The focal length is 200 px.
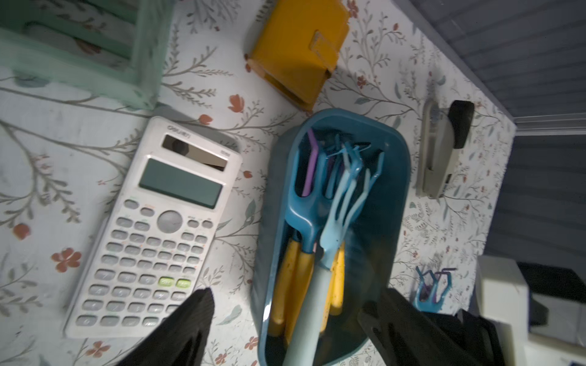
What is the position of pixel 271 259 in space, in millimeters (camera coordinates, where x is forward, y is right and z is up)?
(171, -18, -59)

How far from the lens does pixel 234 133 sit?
0.198 m

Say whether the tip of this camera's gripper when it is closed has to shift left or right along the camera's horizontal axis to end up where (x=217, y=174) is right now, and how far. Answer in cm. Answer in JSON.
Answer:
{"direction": "left", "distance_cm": 6.6}

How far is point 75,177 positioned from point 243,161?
0.405 feet

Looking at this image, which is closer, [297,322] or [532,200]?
[297,322]

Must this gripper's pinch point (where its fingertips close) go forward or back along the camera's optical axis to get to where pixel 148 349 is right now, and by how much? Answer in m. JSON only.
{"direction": "back", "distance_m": 0.033}

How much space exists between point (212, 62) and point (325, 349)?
297mm

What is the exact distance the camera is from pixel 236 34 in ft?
0.609

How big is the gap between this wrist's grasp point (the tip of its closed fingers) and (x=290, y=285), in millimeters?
140

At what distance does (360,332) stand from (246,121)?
0.255 m

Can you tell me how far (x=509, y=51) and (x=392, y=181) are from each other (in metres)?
0.362

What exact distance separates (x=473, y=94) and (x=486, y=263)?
407mm

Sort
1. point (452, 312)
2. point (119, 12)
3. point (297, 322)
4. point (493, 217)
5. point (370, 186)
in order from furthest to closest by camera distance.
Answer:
1. point (493, 217)
2. point (452, 312)
3. point (370, 186)
4. point (297, 322)
5. point (119, 12)

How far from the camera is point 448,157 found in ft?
1.033

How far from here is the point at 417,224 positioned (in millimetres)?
380

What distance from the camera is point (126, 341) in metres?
0.179

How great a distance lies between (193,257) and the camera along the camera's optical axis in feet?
0.597

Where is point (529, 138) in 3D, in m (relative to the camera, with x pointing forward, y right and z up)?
(0.564, 0.655, 0.114)

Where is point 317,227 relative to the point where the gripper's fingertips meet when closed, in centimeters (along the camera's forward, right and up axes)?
(11.4, 2.6, 0.7)

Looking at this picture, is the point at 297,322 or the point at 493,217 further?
the point at 493,217

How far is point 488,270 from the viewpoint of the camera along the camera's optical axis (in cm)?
13.5

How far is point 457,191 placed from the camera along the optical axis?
435 mm

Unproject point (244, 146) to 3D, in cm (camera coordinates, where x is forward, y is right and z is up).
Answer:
(20.4, -4.8, 3.4)

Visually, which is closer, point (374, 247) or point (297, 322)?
point (297, 322)

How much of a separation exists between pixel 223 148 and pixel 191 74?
0.063 meters

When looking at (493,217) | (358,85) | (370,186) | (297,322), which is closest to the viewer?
(297,322)

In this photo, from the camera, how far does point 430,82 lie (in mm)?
333
